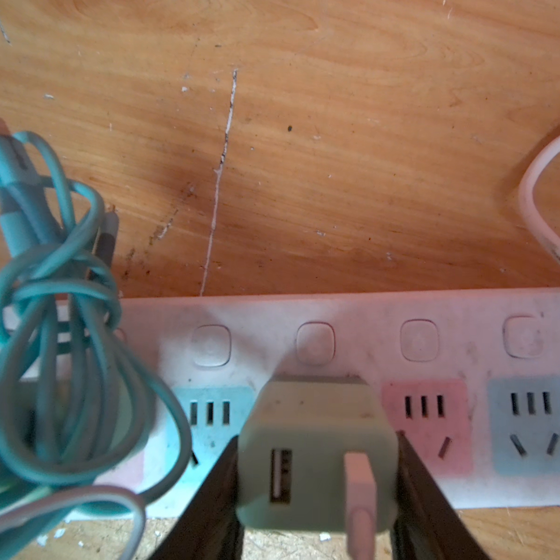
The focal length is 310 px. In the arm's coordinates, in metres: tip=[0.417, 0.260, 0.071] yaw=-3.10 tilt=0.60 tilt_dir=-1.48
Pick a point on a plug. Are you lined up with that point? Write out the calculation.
Plug: at (317, 451)
Spot straight below the gripper: (313, 449)
Offset right in the picture ≈ 0.001 m
Offset up in the picture ≈ 0.007 m
Picture right, in the arm's axes = (cos(yaw), sin(yaw)) = (cos(-3.10), sin(-3.10)) = (-0.999, -0.042)
Picture up, in the arm's axes = (-sin(yaw), cos(yaw)) = (0.042, -0.999)
Move = offset right × picture right + offset up × picture up = 0.001 × (-0.999, -0.042) + 0.007 × (0.042, -0.999) = (-0.001, -0.007) m
Goal = tip + move = (0.417, 0.260) + (-0.001, -0.007) = (0.416, 0.253) m
Length of the move = √((-0.001)² + (-0.007)²) = 0.007 m
Lined up (within 0.02 m)? 0.007 < 0.02, so yes
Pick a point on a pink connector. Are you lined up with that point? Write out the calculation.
Pink connector: at (360, 489)
Spot straight below the gripper: (313, 449)
Offset right in the picture ≈ 0.011 m
Offset up in the picture ≈ 0.005 m, after correcting for the viewing angle (in raw pixels, the point is below the landing spot)
Picture right, in the arm's axes = (cos(yaw), sin(yaw)) = (cos(-3.10), sin(-3.10)) = (-0.999, -0.042)
Picture up, in the arm's axes = (-sin(yaw), cos(yaw)) = (0.042, -0.999)
Move = offset right × picture right + offset up × picture up = 0.011 × (-0.999, -0.042) + 0.005 × (0.042, -0.999) = (-0.011, -0.005) m
Goal = tip + move = (0.417, 0.260) + (-0.011, -0.005) = (0.406, 0.255) m
Length of the move = √((-0.011)² + (-0.005)²) = 0.012 m
Lined up (within 0.02 m)? 0.012 < 0.02, so yes
